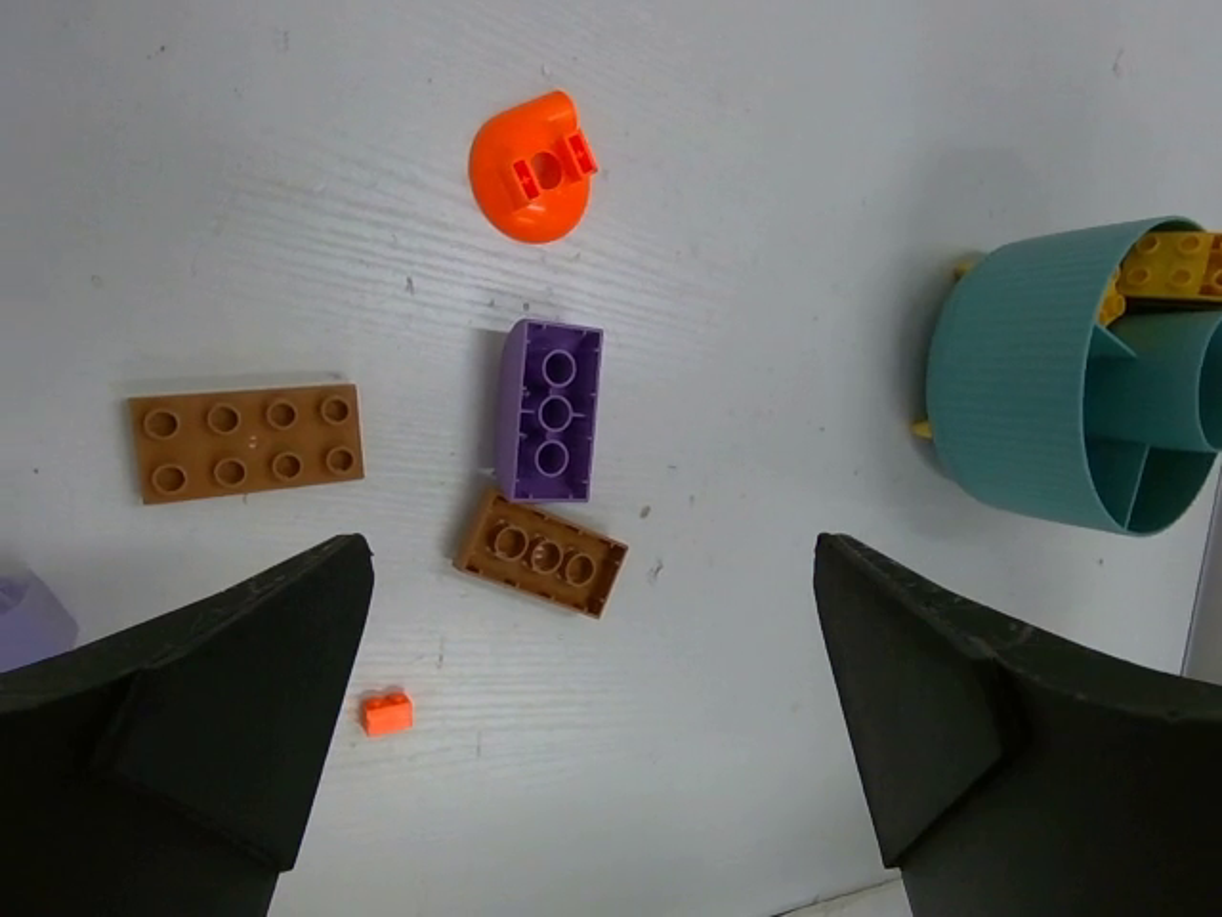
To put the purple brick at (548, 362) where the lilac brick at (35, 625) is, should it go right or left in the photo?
left
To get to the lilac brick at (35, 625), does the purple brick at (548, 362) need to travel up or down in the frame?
down
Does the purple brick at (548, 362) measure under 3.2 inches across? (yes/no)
yes
